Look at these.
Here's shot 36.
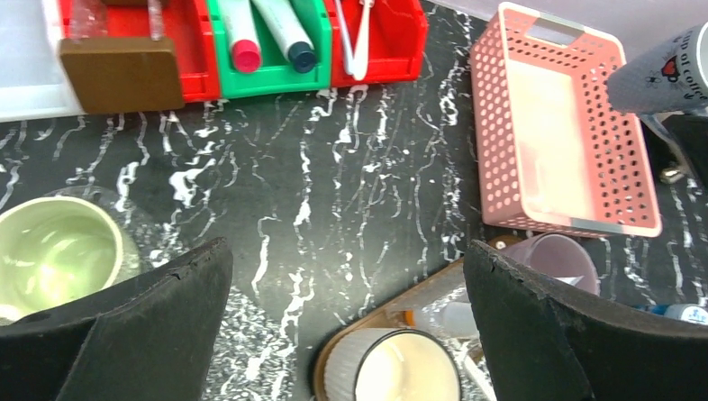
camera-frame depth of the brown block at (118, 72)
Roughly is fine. approx. 12 inches
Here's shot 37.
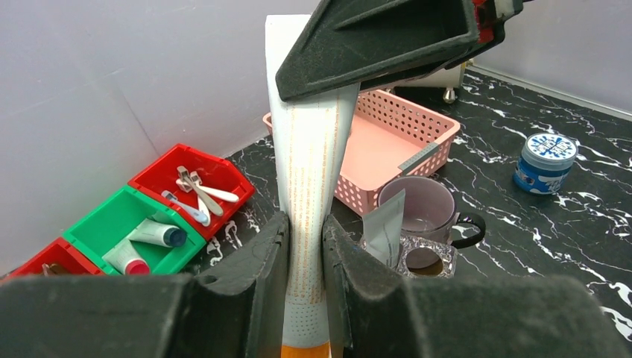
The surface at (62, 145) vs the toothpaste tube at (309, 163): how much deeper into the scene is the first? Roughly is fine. approx. 15 inches
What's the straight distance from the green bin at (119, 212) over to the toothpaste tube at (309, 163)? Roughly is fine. approx. 20 inches
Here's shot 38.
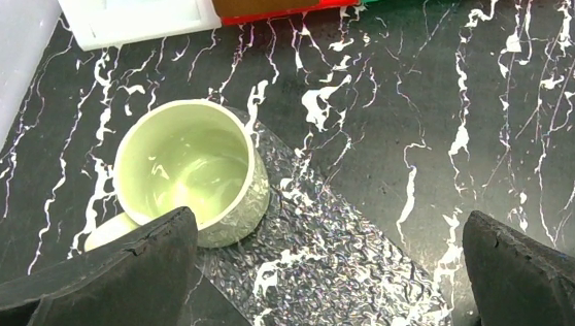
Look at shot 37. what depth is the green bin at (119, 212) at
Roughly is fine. approx. 21 inches
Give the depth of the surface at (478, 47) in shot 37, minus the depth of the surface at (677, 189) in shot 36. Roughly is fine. -19 inches
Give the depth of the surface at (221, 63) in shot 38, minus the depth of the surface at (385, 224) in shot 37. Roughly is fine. 4 inches
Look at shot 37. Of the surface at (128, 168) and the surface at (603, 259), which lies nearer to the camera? the surface at (603, 259)
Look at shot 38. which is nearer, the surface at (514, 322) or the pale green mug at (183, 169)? the surface at (514, 322)
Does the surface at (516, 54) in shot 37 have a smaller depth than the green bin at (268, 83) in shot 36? no
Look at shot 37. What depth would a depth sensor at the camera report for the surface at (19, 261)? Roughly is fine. approx. 22 inches
